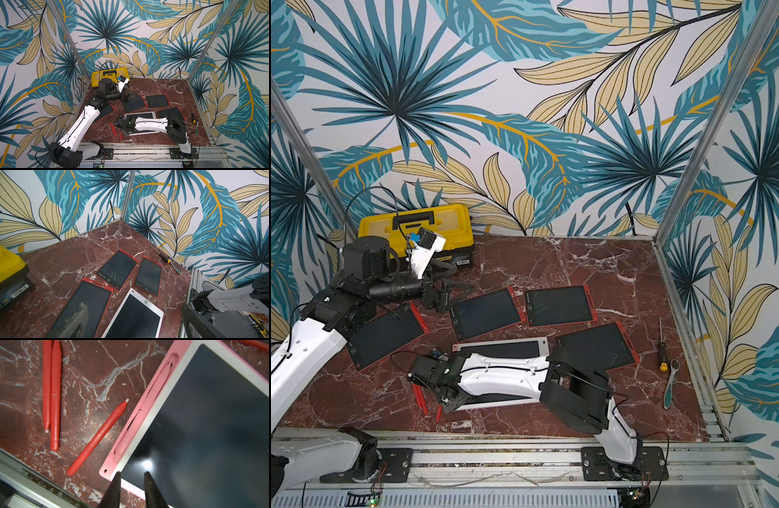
How far do the arm's fingertips sit from the pink-and-white tablet @ (204, 427)? Answer in m. A rough figure will do.
=> 0.10 m
Could you tell me how far to the left or right the pink stylus @ (143, 409) is from the fingers? Answer in m. A rough figure will do.
=> 0.01 m right
Along the approach direction, how far must the gripper still advance to reach the pink stylus @ (143, 409)? Answer in m. A rough figure will do.
=> 0.04 m
